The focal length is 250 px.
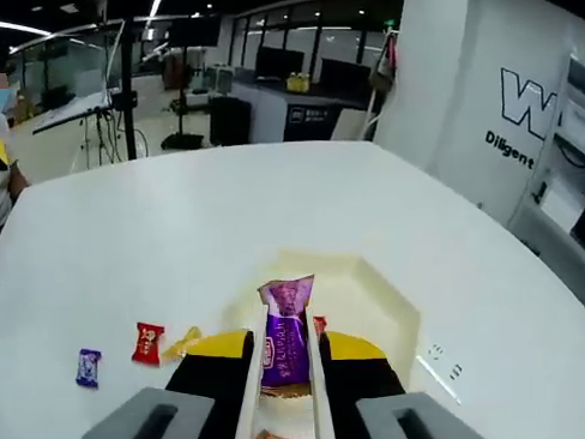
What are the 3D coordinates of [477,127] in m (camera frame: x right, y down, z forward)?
(1.693, -0.822, 1.735)

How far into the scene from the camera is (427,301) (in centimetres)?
31.8

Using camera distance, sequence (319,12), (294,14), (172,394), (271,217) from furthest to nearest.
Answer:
(294,14) > (319,12) > (271,217) > (172,394)

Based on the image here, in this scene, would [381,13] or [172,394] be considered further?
[381,13]

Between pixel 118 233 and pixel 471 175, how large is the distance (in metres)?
2.545

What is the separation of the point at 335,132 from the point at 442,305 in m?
2.173

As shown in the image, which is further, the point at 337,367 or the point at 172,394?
the point at 337,367

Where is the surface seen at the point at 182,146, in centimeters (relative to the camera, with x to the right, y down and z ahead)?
(-117.3, -78.4, 246.6)

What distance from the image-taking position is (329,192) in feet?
1.759

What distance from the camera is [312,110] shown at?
6.779ft

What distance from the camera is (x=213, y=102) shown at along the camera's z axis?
7.851ft

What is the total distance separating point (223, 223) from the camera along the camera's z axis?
1.278 ft

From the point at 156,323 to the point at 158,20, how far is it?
6.121 metres

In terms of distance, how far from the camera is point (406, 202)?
57.1 centimetres

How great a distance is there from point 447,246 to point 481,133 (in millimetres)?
2069

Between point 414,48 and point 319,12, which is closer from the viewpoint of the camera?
point 414,48

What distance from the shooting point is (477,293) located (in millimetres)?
344

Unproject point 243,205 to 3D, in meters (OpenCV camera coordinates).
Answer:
(-0.085, -0.024, 0.441)

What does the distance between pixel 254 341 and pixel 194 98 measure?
14.839ft

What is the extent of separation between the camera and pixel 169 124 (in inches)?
124.25

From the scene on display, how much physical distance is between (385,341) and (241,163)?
1.596ft

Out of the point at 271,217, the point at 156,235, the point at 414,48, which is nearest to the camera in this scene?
the point at 156,235

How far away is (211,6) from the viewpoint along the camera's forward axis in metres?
3.932
